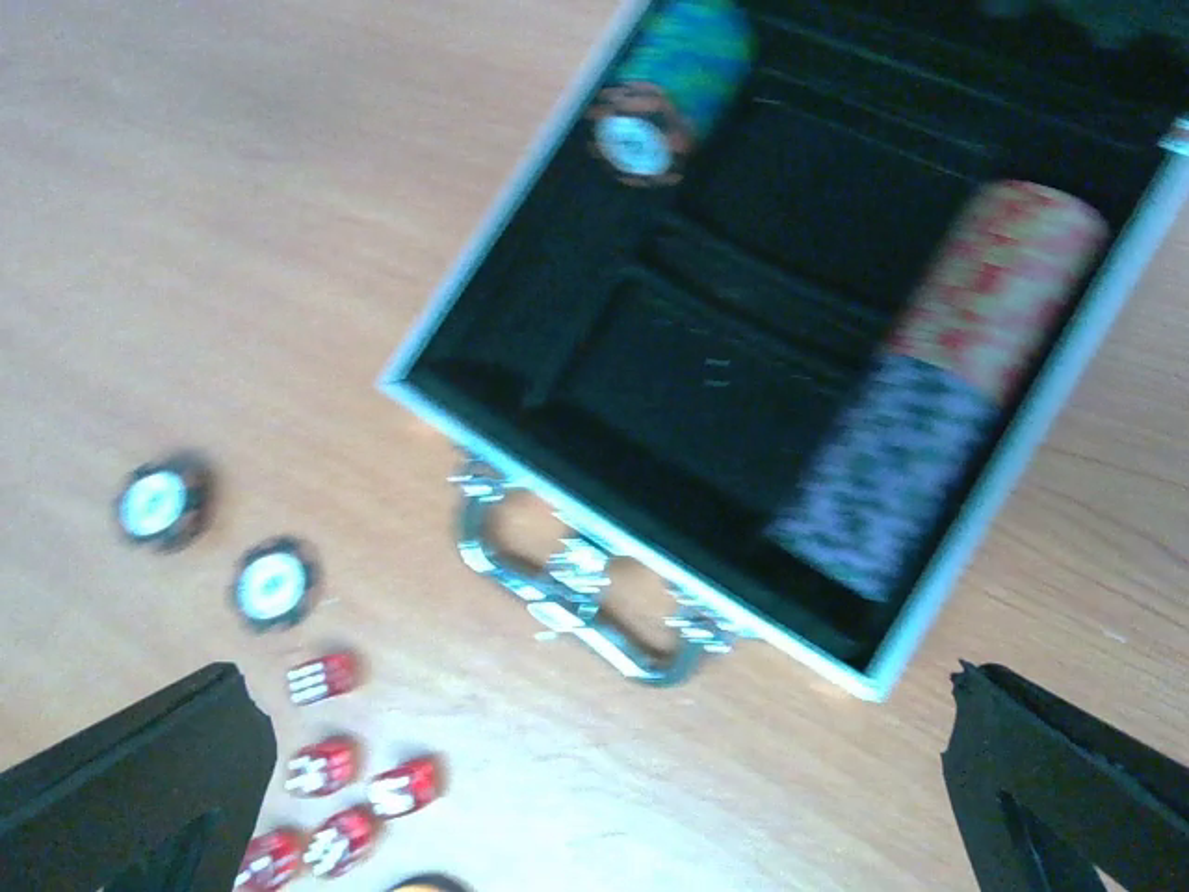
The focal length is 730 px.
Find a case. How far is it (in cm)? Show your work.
Position in the image: (567, 352)
Endpoints: (536, 139), (1037, 440)
Span in the image = sqrt((1037 - 536)^2 + (440 - 139)^2) = 584 px
Physical span ≈ 21.1 cm
Depth = focal length * physical span / span in the image = 730 * 21.1 / 584 = 26.4 cm
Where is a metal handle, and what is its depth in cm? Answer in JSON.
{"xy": [563, 593], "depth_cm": 27.6}
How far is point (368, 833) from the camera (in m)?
0.275
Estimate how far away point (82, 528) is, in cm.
33.8
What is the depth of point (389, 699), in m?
0.286
